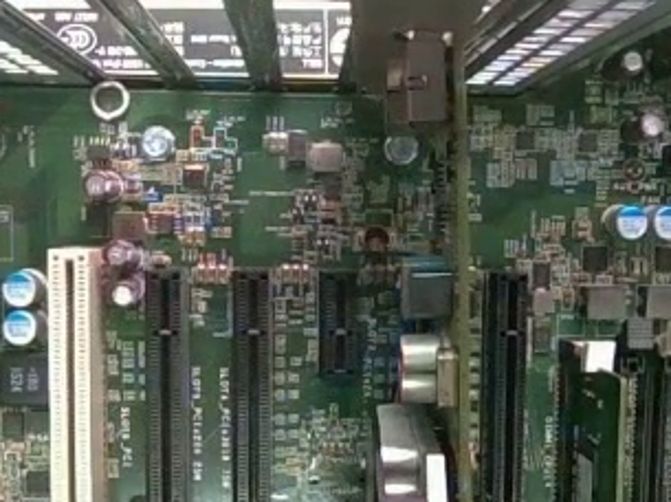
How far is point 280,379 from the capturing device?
0.697ft

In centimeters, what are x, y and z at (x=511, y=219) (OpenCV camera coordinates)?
(4.4, -0.8, 21.3)

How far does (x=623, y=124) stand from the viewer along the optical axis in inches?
8.36

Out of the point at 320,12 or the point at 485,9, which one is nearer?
the point at 485,9

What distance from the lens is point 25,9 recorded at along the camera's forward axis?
14.4cm

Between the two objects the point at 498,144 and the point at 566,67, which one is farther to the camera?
the point at 498,144

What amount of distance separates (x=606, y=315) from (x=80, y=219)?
5.10 inches

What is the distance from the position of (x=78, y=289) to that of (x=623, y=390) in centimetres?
12.4

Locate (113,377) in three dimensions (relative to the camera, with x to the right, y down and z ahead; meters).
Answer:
(-0.053, 0.031, 0.210)

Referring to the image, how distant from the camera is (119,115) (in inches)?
8.22

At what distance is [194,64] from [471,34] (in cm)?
7.2

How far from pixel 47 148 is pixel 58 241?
0.022m

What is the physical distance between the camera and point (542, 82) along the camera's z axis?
0.643 ft

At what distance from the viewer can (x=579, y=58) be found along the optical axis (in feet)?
0.548

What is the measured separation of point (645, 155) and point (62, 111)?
5.60 inches

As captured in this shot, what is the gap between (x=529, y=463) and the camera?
0.214m

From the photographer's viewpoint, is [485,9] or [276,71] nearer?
[485,9]

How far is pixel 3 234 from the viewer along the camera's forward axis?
20.8 cm

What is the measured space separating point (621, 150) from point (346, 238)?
0.072 meters

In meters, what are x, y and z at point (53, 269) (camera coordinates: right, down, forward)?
(-0.063, 0.004, 0.198)

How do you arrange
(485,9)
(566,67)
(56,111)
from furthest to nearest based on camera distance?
1. (56,111)
2. (566,67)
3. (485,9)

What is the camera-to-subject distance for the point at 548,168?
213mm

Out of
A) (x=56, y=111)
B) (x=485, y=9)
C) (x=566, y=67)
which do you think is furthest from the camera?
(x=56, y=111)
